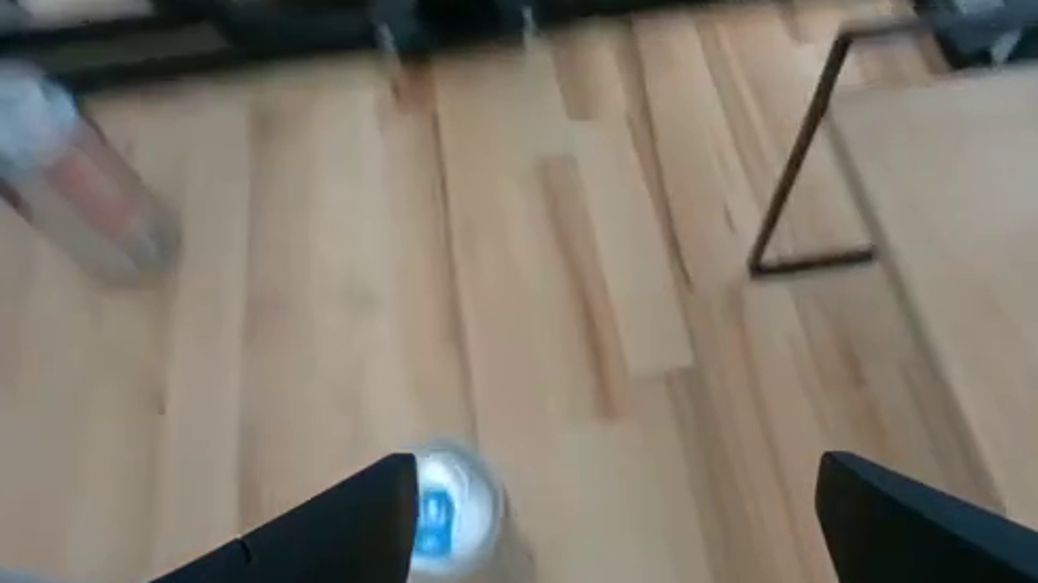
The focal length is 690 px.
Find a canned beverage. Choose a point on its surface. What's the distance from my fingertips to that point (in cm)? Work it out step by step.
Where the fingertips would meet: pixel (628, 478), depth ≈ 10.9 cm
Canned beverage: pixel (39, 152), depth ≈ 35.7 cm
Ahead = object depth - fingertip depth = 35.7 - 10.9 = 24.8 cm
Right of the fingertips ≈ -28.2 cm
Down from the fingertips ≈ -12.7 cm
Straight-line distance = sqrt(ahead^2 + right^2 + down^2) = sqrt(24.8^2 + (-28.2)^2 + (-12.7)^2) = 39.6 cm
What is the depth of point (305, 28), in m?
0.521
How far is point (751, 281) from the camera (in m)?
0.442
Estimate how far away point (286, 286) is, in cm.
45.0
